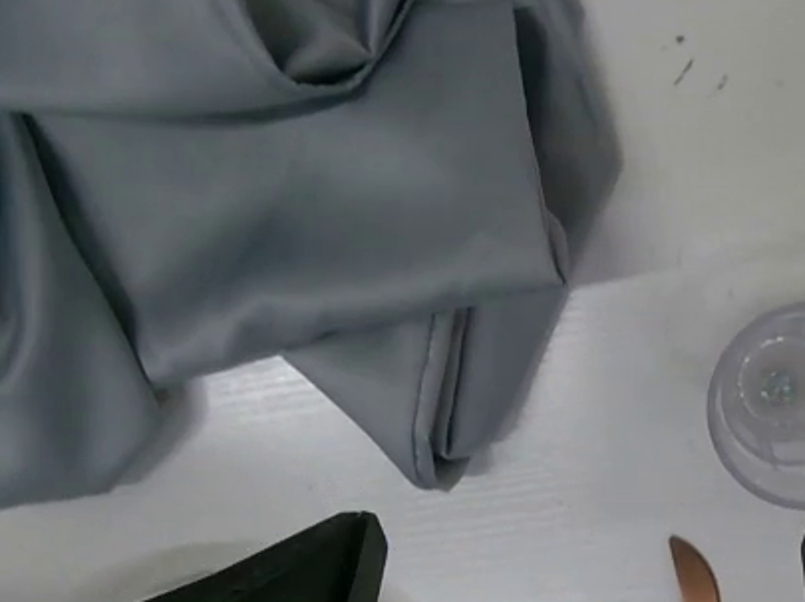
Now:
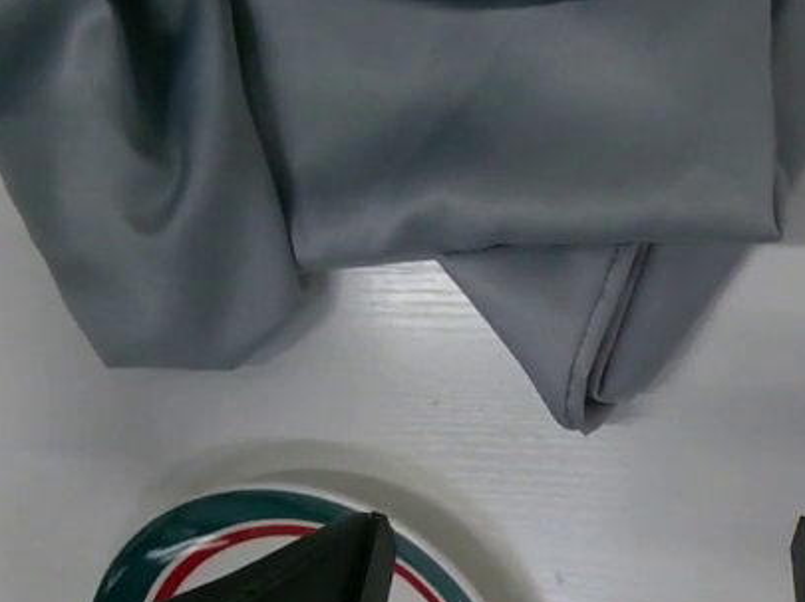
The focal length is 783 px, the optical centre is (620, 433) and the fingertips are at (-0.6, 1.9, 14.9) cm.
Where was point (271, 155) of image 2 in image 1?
[107, 289]
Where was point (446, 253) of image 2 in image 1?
[286, 347]
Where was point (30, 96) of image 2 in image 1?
out of view
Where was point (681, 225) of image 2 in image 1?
[476, 287]
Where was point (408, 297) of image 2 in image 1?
[265, 392]
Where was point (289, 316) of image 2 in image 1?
[153, 432]
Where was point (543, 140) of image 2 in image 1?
[344, 232]
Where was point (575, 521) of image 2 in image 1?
[461, 573]
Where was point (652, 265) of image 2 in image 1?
[476, 324]
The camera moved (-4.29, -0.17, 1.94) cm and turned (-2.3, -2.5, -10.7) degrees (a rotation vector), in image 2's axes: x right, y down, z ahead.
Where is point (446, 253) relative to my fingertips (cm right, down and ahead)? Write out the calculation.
Match in image 1: (286, 347)
Lens distortion: small
With the camera's turn undone = (286, 347) rotated by (2.3, 2.5, 10.7) degrees = (348, 260)
Parallax in x = 348 - 446 = -98 px
Pixels from centre = 348 - 620 = -272 px
Depth = (focal length × move right - pixels from centre × move ahead) / parallax = (783 × (-4.29) - (-272) × 1.94) / (-98) = (-3359.07 - (-527.68)) / (-98) = -2831.39 / (-98) = 28.9 cm
Right of the camera = (x - centre x) × depth / focal length = (446 - 620) × 28.9 / 783 = -6.4 cm
Down from the camera = (y - centre y) × depth / focal length = (253 - 433) × 28.9 / 783 = -6.6 cm
From the fingertips = (right, down, depth) - fingertips = (-6.4, -6.6, 28.9) - (-0.6, 1.9, 14.9) = (-5.8, -8.5, 14.0) cm
Between the fingers? no
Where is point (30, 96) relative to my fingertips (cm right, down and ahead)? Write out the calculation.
Match in image 1: out of view, so can't triangulate
Depth by eye ≈ 25.6 cm
Right of the camera ≈ -19.6 cm
Down from the camera ≈ -11.2 cm
From the fingertips = (right, down, depth) - fingertips = (-19.6, -11.2, 25.6) - (-0.6, 1.9, 14.9) = (-19.0, -13.1, 10.7) cm
Between the fingers? no
